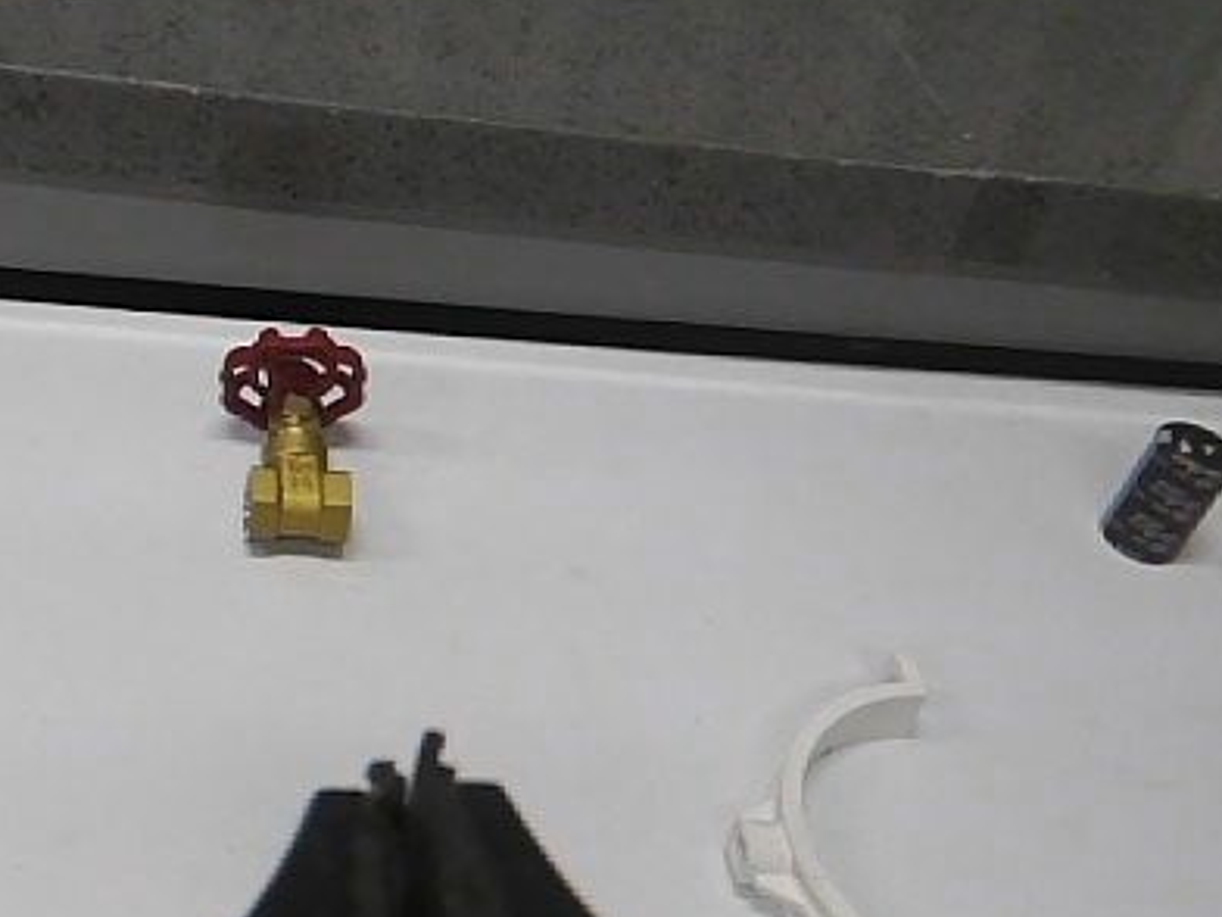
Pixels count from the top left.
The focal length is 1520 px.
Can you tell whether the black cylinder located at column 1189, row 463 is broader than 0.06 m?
No
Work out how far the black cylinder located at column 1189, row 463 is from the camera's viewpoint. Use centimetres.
That's 55.4 cm.
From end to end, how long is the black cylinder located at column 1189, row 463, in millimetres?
54 mm, roughly.
